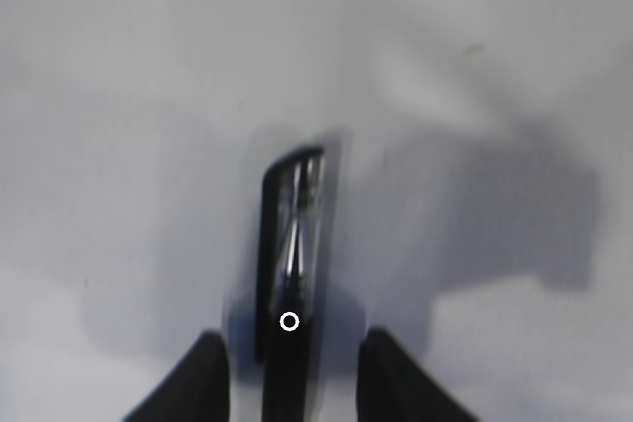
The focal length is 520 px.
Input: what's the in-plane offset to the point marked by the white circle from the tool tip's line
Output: You point straight at the point marked by the white circle after moving 0.0 cm right and 0.7 cm up.
